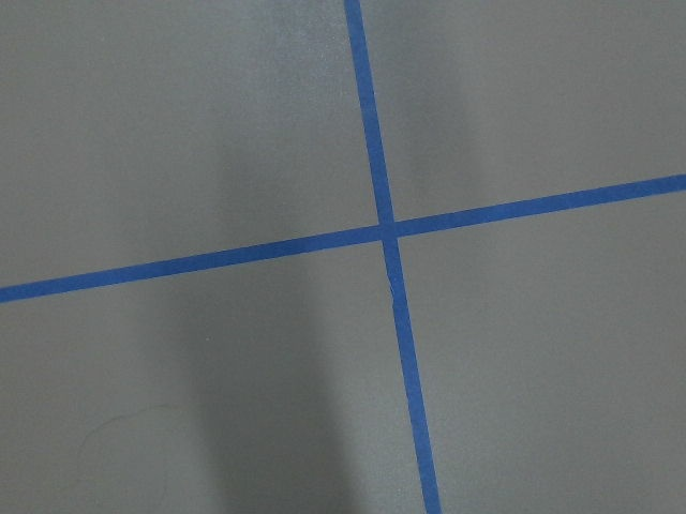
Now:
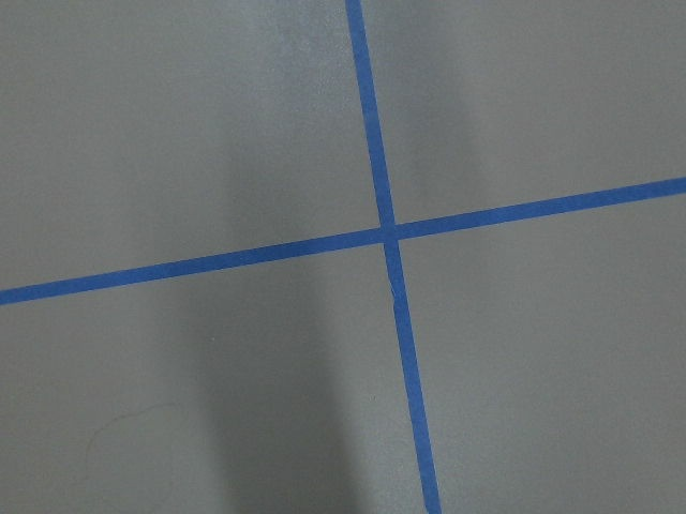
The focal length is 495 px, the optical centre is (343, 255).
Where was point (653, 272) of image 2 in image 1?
[642, 221]
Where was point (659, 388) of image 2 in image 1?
[650, 343]
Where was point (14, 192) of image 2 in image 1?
out of view
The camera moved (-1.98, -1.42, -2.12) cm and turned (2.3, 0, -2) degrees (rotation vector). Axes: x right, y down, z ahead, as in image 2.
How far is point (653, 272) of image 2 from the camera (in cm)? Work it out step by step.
Match in image 1: (642, 221)
Lens distortion: small
Corrected for the turn = (642, 221) rotated by (-2.3, 0, 2) degrees = (642, 251)
Parallax in y = 251 − 272 = -21 px
Pixels from centre = 251 − 255 = -4 px
Depth = (focal length × move down − pixels from centre × move ahead) / parallax = (495 × (-1.42) − (-4) × (-2.12)) / (-21) = (-702.9 − 8.48) / (-21) = -711.38 / (-21) = 33.9 cm
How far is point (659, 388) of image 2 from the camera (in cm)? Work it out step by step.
Match in image 1: (650, 343)
Lens distortion: small
Corrected for the turn = (650, 343) rotated by (-2.3, 0, 2) degrees = (649, 374)
Parallax in y = 374 − 388 = -14 px
Pixels from centre = 374 − 255 = 119 px
Depth = (focal length × move down − pixels from centre × move ahead) / parallax = (495 × (-1.42) − 119 × (-2.12)) / (-14) = (-702.9 − (-252.28)) / (-14) = -450.62 / (-14) = 32.2 cm
